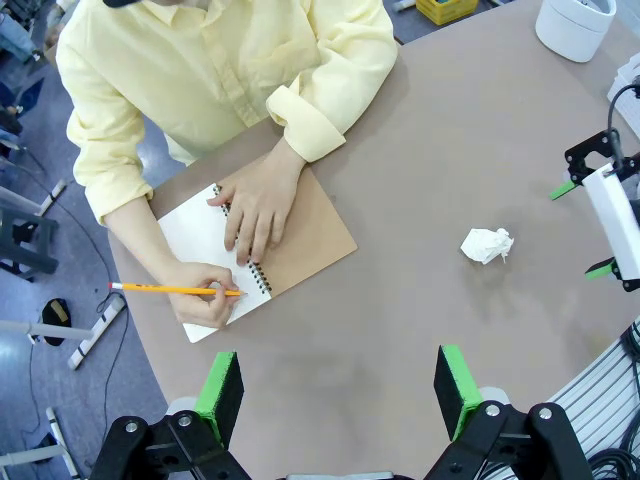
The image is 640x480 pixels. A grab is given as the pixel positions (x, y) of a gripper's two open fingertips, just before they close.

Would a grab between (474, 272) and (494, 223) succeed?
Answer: Yes

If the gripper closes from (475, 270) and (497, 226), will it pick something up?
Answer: Yes

